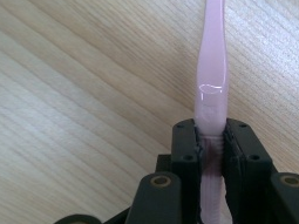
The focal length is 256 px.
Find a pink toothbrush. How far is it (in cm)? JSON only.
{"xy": [211, 73], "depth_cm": 9.4}
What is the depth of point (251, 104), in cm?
12.9
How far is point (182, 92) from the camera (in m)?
0.130
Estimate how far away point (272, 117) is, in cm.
13.0
